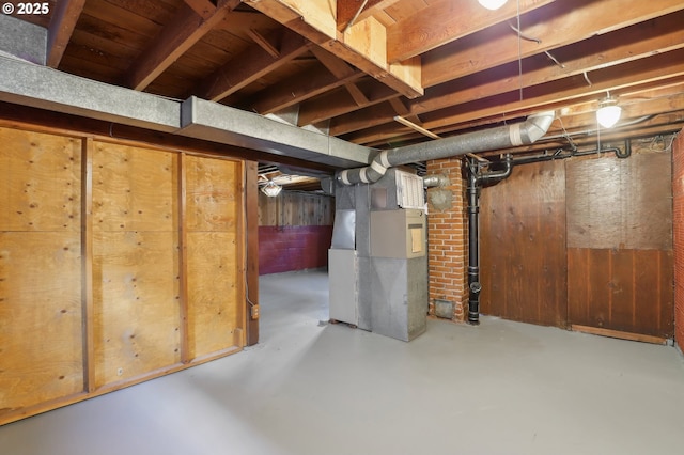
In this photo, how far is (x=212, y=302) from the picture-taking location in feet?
9.78

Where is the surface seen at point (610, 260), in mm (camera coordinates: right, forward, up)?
(2981, 3434, -362)

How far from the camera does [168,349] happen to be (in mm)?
2684

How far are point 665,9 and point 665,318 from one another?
3.29m

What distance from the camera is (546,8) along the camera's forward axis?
154 centimetres

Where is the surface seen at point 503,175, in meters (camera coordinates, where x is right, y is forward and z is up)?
(2.05, 3.93, 0.66)

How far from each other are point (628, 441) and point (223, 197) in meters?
3.45

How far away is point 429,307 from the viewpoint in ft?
13.5

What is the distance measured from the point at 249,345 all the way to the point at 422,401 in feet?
5.97

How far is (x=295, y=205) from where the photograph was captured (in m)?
8.63

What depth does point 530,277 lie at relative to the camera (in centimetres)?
388

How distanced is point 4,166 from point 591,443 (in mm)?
3908

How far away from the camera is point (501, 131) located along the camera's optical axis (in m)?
2.62

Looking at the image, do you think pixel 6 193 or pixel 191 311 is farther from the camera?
pixel 191 311

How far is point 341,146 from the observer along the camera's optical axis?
122 inches

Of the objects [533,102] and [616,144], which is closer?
[533,102]

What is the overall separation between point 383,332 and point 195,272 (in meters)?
2.08

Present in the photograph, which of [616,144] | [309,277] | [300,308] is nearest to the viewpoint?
[616,144]

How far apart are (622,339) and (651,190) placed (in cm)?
160

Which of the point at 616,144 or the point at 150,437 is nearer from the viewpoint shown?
the point at 150,437

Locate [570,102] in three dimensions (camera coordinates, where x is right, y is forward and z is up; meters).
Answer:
(1.72, 2.33, 0.95)

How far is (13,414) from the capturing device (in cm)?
199

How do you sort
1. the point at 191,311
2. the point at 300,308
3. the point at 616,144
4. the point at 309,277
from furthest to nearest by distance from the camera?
the point at 309,277
the point at 300,308
the point at 616,144
the point at 191,311
